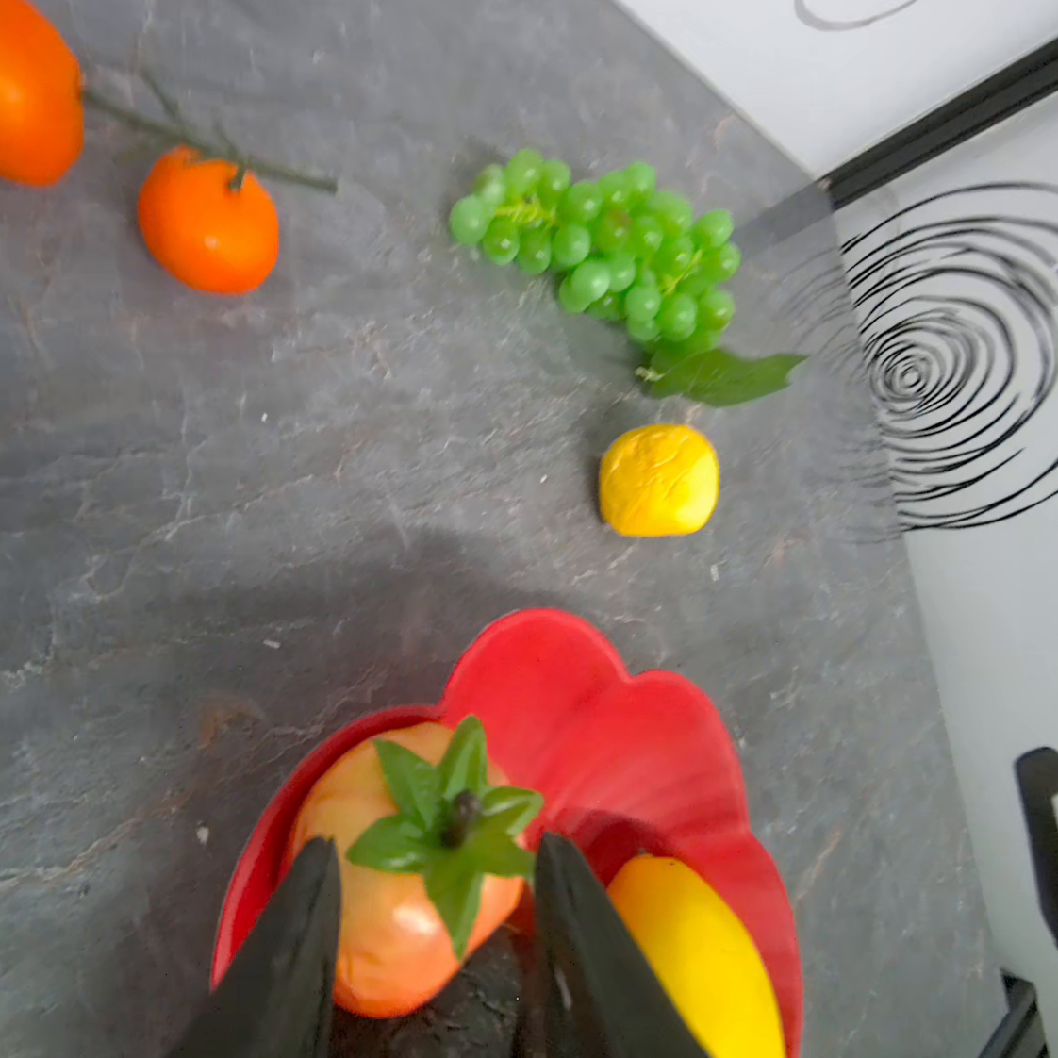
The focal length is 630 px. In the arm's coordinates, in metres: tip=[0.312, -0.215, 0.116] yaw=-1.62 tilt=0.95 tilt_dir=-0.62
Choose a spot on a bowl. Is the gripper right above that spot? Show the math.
Bowl: pixel (613, 741)
Where the gripper would land: (263, 812)
Gap right in the image ≈ 0.151 m
Gap up in the image ≈ 0.007 m
Image right, in the arm's axes = (cos(yaw), sin(yaw)) = (cos(-1.62), sin(-1.62)) = (-0.049, -0.999)
Image up, in the arm's axes = (-sin(yaw), cos(yaw)) = (0.999, -0.049)
Move = gap right · image right + gap up · image up = 0.151 · (-0.049, -0.999) + 0.007 · (0.999, -0.049) = (0.000, -0.151) m
Goal = tip + move = (0.312, -0.215) + (0.000, -0.151) = (0.312, -0.366) m
Distance to move = √(0.000² + (-0.151)²) = 0.151 m
Lined up (within 0.02 m)? 0.151 ≥ 0.02, so no
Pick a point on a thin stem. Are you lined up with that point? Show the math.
Thin stem: pixel (123, 112)
Where the gripper would land: (263, 812)
Gap right in the image ≈ -0.044 m
Gap up in the image ≈ 0.199 m
Image right, in the arm's axes = (cos(yaw), sin(yaw)) = (cos(-1.62), sin(-1.62)) = (-0.049, -0.999)
Image up, in the arm's axes = (-sin(yaw), cos(yaw)) = (0.999, -0.049)
Move = gap right · image right + gap up · image up = -0.044 · (-0.049, -0.999) + 0.199 · (0.999, -0.049) = (0.201, 0.034) m
Goal = tip + move = (0.312, -0.215) + (0.201, 0.034) = (0.513, -0.181) m
Distance to move = √(0.201² + 0.034²) = 0.204 m
Lined up (within 0.02 m)? 0.204 ≥ 0.02, so no
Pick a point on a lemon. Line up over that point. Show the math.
Lemon: pixel (657, 474)
Where the gripper would land: (263, 812)
Gap right in the image ≈ 0.184 m
Gap up in the image ≈ 0.114 m
Image right, in the arm's axes = (cos(yaw), sin(yaw)) = (cos(-1.62), sin(-1.62)) = (-0.049, -0.999)
Image up, in the arm's axes = (-sin(yaw), cos(yaw)) = (0.999, -0.049)
Move = gap right · image right + gap up · image up = 0.184 · (-0.049, -0.999) + 0.114 · (0.999, -0.049) = (0.105, -0.189) m
Goal = tip + move = (0.312, -0.215) + (0.105, -0.189) = (0.417, -0.404) m
Distance to move = √(0.105² + (-0.189)²) = 0.216 m
Lined up to begin with (within 0.02 m)? 0.216 ≥ 0.02, so no
